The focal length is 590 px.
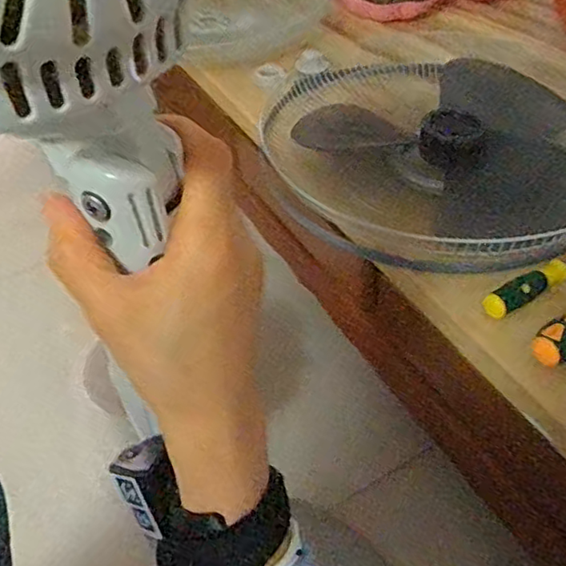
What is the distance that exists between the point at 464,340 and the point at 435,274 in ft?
0.250

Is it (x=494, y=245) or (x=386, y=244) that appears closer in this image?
(x=494, y=245)

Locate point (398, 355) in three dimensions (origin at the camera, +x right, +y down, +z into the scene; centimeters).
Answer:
(18.4, 11.5, 93.0)

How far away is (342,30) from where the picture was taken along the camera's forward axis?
0.999 metres

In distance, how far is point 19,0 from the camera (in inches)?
4.63

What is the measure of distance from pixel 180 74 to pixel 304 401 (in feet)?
1.964

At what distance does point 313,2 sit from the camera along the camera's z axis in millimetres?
1039

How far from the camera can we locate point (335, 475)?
0.998 meters

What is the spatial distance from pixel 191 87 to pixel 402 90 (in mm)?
318

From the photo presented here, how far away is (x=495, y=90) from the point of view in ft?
2.410

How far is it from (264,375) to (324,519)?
28.6cm

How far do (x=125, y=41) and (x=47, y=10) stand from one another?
0.83 inches

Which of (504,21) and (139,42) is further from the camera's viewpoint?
(504,21)

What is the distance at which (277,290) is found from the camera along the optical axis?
112.9cm

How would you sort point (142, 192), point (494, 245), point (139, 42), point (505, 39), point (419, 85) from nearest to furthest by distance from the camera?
point (139, 42) → point (142, 192) → point (494, 245) → point (419, 85) → point (505, 39)

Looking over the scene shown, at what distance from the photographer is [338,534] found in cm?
94.6

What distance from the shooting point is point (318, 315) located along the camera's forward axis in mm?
1088

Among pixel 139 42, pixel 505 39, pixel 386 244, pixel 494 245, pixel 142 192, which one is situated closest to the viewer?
pixel 139 42

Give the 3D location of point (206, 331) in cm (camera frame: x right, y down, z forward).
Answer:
(-3.0, 1.9, 23.7)

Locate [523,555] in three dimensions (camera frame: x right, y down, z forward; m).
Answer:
(0.298, 0.339, 0.722)

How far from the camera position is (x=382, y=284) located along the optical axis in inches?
35.95

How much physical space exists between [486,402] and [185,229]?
66.1cm

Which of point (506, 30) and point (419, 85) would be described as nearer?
point (419, 85)
